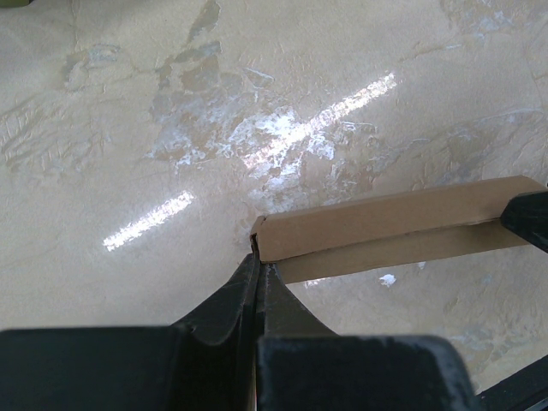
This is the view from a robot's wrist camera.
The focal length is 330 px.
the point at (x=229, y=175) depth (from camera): 0.232 metres
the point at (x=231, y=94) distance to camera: 0.230 metres
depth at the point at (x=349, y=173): 0.233 metres
